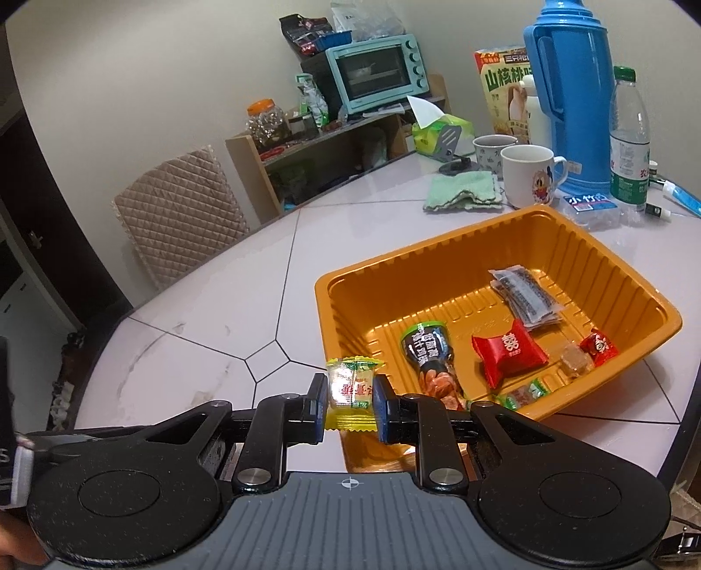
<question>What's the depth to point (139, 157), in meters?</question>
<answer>1.049</answer>
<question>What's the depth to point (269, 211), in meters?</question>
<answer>1.194</answer>
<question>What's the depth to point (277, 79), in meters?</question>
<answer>1.173</answer>
